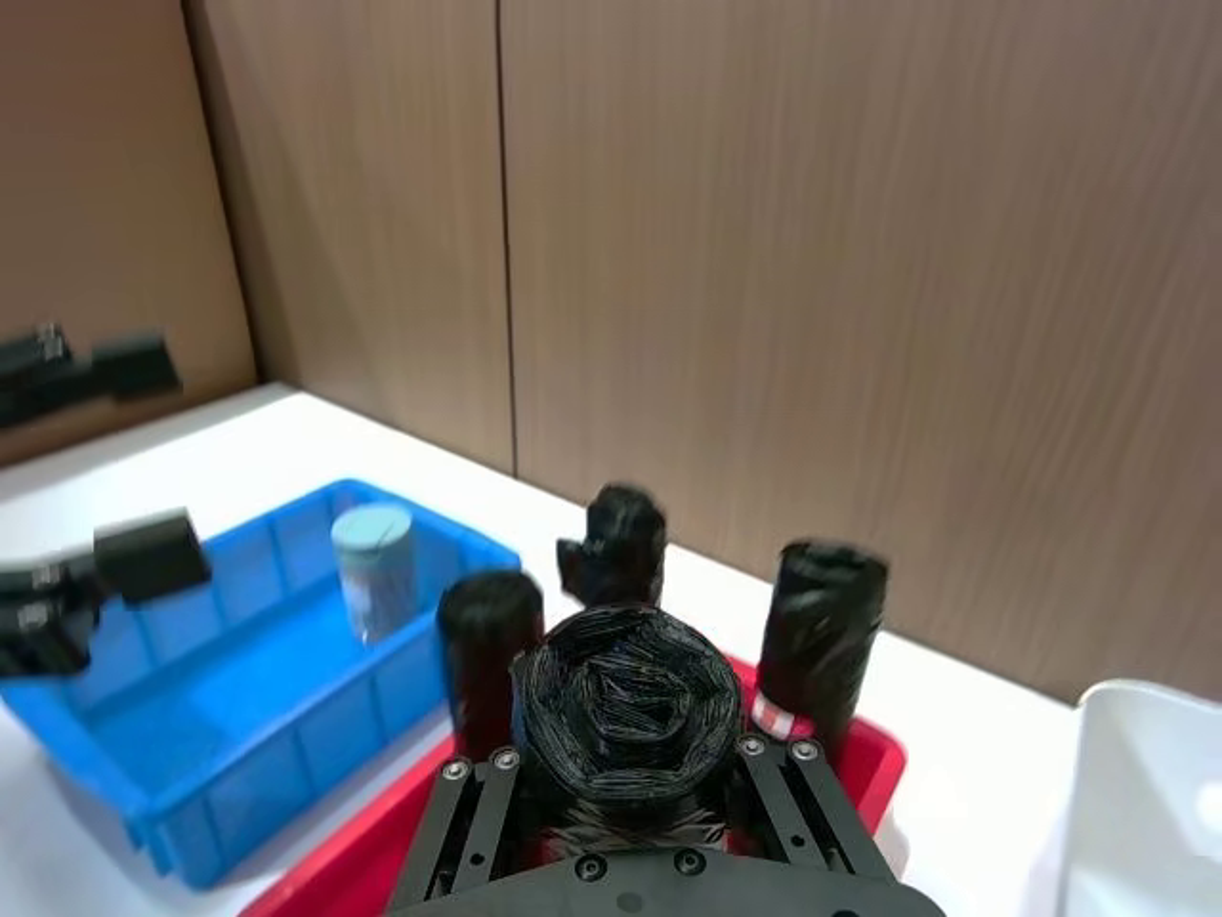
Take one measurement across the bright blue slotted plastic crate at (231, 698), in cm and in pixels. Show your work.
Real size ≈ 23.7 cm
Opposite edges: (95, 794), (446, 518)
Apparent size = √((446 - 95)² + (794 - 518)²) = 447 px
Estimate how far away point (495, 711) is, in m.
0.292
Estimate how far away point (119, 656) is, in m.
0.442
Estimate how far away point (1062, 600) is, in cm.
44.9
